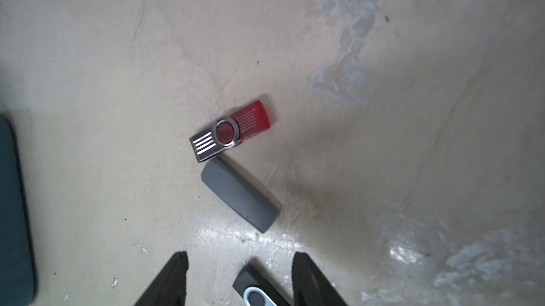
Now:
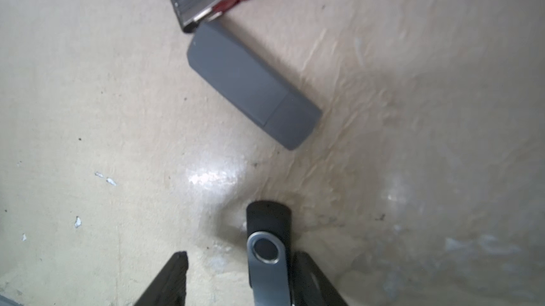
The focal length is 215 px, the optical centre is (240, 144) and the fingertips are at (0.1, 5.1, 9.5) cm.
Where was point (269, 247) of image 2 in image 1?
[258, 298]
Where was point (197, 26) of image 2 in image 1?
[206, 160]
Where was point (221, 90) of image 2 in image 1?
[220, 195]
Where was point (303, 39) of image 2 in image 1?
[265, 169]
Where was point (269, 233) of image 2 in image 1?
[257, 288]
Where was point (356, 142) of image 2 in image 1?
[301, 228]
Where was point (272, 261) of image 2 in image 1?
out of view
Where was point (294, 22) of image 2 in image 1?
[260, 159]
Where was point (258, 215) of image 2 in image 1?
[249, 274]
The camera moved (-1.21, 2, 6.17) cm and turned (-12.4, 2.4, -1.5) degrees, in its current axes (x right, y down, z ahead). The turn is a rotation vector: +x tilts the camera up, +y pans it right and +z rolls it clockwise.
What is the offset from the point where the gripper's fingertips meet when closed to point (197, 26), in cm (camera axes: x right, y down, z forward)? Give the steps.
Match in image 1: (206, 160)
Lens distortion: small, but non-square pixels can throw off triangulation
Depth ~ 8.3 cm
Right of the camera ~ -1.7 cm
Down from the camera ~ -4.3 cm
From the fingertips = (right, down, depth) - fingertips = (-1.7, -4.3, 8.3) - (0.1, 5.1, 9.5) = (-1.8, -9.4, -1.2) cm
Between the fingers? no
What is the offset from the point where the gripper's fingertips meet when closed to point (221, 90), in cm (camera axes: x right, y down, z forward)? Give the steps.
Match in image 1: (220, 195)
Lens distortion: small, but non-square pixels can throw off triangulation
Depth ~ 8.3 cm
Right of the camera = (x - centre x) * depth / focal length = (221 - 240) * 8.3 / 215 = -0.7 cm
Down from the camera = (y - centre y) * depth / focal length = (90 - 144) * 8.3 / 215 = -2.1 cm
From the fingertips = (right, down, depth) - fingertips = (-0.7, -2.1, 8.3) - (0.1, 5.1, 9.5) = (-0.8, -7.2, -1.2) cm
Between the fingers? no
